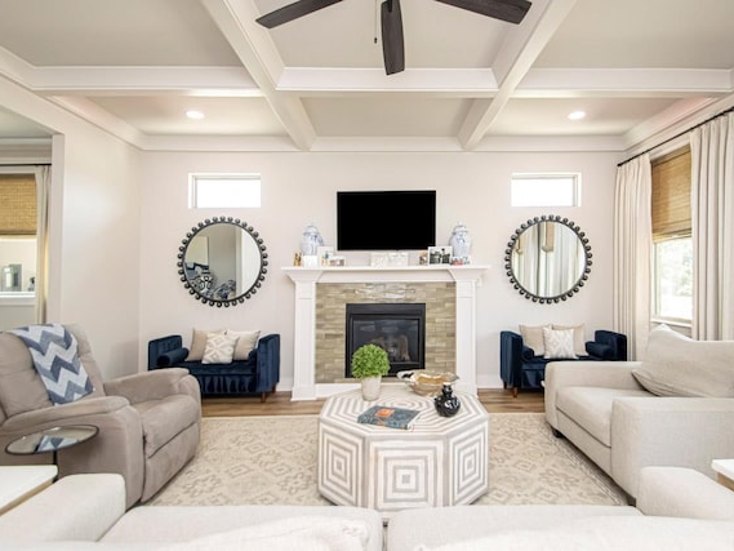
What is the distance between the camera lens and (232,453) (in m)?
2.88

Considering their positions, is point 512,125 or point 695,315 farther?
point 512,125

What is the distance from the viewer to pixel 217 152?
4651 mm

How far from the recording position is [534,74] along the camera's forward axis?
295 cm

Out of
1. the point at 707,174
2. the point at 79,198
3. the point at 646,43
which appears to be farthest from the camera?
the point at 79,198

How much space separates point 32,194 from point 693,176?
6842 mm

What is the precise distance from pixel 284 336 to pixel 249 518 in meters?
3.43

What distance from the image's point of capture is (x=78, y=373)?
247 cm

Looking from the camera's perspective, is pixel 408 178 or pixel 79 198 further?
pixel 408 178

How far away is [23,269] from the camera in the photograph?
5038 millimetres

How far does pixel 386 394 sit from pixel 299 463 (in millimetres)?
750

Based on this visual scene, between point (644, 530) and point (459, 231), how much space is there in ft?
12.7

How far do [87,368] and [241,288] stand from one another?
6.70ft

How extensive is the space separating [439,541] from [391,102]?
11.1ft

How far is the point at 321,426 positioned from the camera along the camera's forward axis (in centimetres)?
220

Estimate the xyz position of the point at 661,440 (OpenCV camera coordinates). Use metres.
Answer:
(1.52, 0.85, 1.96)

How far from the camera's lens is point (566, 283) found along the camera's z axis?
4.48m

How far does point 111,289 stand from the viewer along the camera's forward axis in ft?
13.7

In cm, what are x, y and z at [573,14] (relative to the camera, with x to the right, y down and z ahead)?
(125, -158, 233)

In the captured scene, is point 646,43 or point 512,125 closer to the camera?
point 646,43

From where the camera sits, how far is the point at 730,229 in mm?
2904

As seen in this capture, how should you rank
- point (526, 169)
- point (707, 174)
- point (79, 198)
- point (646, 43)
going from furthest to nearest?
point (526, 169) → point (79, 198) → point (707, 174) → point (646, 43)

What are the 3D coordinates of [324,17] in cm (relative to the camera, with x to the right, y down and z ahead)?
(-25, -157, 240)
